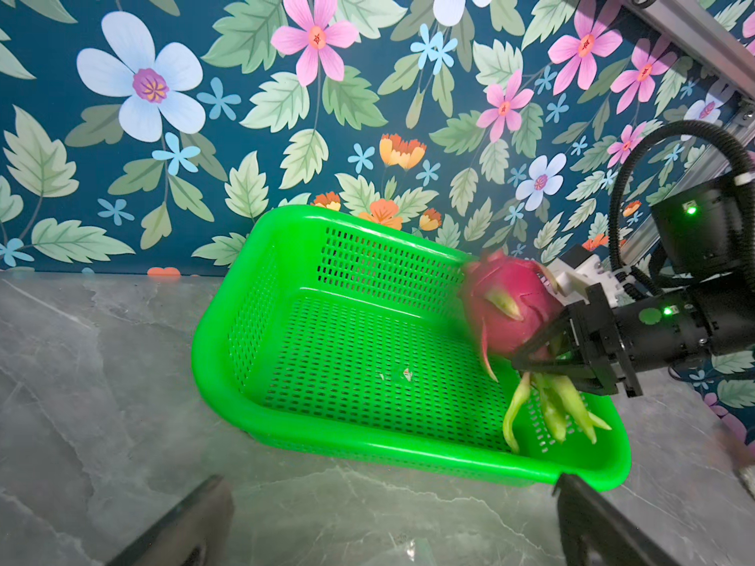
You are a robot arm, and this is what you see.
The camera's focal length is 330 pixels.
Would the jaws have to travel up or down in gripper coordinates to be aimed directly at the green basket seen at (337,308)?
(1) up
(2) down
2

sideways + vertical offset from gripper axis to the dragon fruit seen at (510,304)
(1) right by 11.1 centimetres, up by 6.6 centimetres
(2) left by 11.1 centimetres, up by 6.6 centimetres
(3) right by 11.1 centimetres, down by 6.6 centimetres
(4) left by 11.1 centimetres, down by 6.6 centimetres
3

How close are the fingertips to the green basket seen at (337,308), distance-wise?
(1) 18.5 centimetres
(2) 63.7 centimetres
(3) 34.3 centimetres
3

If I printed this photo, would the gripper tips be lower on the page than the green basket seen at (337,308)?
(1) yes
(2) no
1

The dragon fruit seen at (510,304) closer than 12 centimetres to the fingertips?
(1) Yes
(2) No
2

